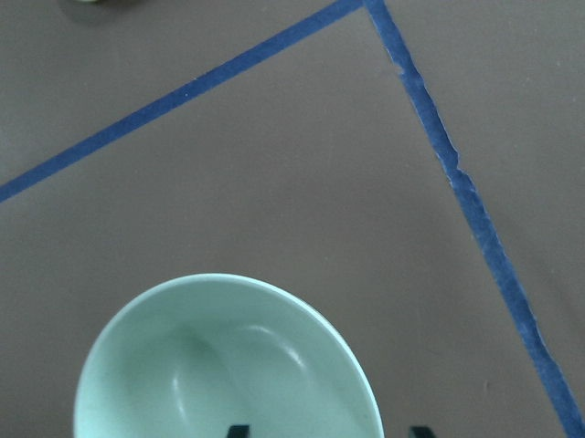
The distance from the camera to the spot at (315, 106) is 225 millimetres.
The distance from the camera to the spot at (4, 388) is 263 millimetres.
The distance from the camera to the spot at (318, 409) is 210 millimetres.
The distance from the camera to the spot at (181, 217) is 240 millimetres.
